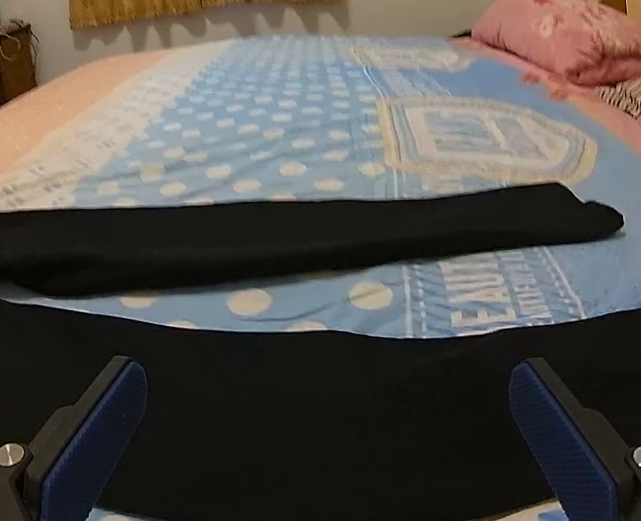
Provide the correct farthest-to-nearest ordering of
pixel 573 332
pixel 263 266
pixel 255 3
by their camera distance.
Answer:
pixel 255 3, pixel 263 266, pixel 573 332

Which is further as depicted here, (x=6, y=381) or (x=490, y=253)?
(x=490, y=253)

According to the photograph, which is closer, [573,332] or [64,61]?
[573,332]

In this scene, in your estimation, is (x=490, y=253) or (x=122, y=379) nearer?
(x=122, y=379)

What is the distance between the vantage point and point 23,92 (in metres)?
2.00

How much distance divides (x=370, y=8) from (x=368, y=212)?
6.806 feet

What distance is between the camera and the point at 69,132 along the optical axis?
66.3cm

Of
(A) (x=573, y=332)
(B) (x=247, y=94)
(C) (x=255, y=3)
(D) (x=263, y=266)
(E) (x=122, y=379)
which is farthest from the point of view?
(C) (x=255, y=3)

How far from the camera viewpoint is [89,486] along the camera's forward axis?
7.5cm

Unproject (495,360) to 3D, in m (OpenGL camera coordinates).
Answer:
(0.104, -0.061, -0.243)

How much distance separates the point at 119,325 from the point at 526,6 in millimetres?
1303

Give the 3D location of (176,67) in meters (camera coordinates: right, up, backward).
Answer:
(-0.386, 0.509, -1.050)

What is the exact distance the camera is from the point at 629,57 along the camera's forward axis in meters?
0.87

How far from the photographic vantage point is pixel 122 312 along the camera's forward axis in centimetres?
30.6

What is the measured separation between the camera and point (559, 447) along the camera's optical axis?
8.0cm

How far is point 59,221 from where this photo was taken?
0.40 metres

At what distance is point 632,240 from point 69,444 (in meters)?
0.44

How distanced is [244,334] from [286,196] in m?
0.20

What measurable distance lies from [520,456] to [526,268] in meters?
0.17

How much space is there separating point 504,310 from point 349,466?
155 mm

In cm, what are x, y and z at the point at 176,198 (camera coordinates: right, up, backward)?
(-15.5, 6.5, -45.3)

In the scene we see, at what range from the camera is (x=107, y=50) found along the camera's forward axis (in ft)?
6.92

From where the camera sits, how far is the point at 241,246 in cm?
35.0
